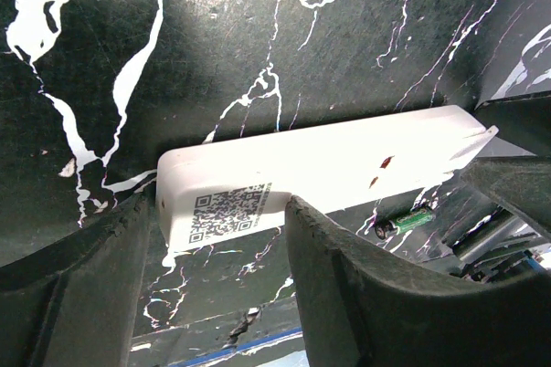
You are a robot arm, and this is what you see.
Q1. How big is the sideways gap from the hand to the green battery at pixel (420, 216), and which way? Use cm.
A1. 13.5 cm to the right

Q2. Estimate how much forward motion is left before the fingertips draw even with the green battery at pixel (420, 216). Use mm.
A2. About 52 mm

